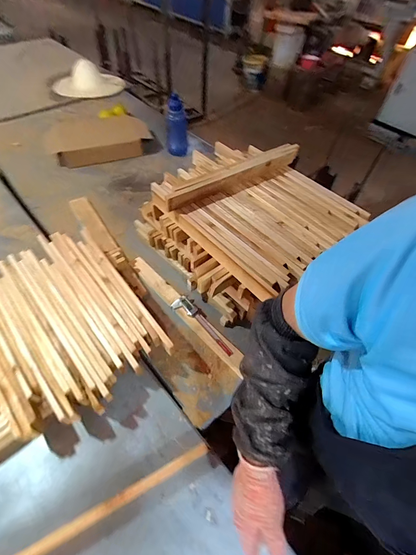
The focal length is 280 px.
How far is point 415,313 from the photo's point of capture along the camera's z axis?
190mm

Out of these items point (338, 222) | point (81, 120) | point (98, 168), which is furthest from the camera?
point (81, 120)

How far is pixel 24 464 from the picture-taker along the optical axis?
0.603 m

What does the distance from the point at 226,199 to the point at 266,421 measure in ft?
2.005

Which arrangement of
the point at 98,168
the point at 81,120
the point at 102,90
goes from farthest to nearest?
the point at 102,90 → the point at 81,120 → the point at 98,168

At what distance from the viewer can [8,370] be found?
0.623m

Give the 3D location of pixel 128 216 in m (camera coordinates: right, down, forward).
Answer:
(-0.308, -0.236, 1.082)

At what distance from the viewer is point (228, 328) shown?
843 millimetres

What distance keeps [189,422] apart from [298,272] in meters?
0.442

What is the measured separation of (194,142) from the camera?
142.5cm

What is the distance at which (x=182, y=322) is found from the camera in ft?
2.718

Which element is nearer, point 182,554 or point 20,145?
point 182,554

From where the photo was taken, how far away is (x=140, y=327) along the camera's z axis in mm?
694

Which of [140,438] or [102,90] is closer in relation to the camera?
[140,438]

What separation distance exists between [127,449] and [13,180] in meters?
1.195

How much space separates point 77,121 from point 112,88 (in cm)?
44.7

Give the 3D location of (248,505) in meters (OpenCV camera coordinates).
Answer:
(0.059, 0.328, 0.402)

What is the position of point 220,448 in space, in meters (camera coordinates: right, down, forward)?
(0.051, 0.692, 1.131)

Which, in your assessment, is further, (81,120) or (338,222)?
(81,120)

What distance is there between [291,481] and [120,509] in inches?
13.10

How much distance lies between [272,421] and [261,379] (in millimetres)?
59

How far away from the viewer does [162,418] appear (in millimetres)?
661

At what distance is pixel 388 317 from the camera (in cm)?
20.5
